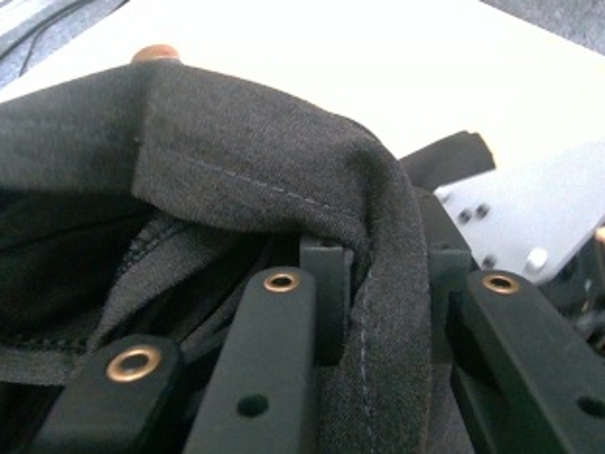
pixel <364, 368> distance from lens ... 8.1 centimeters
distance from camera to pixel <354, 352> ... 8.3 centimeters
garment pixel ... <221, 159>
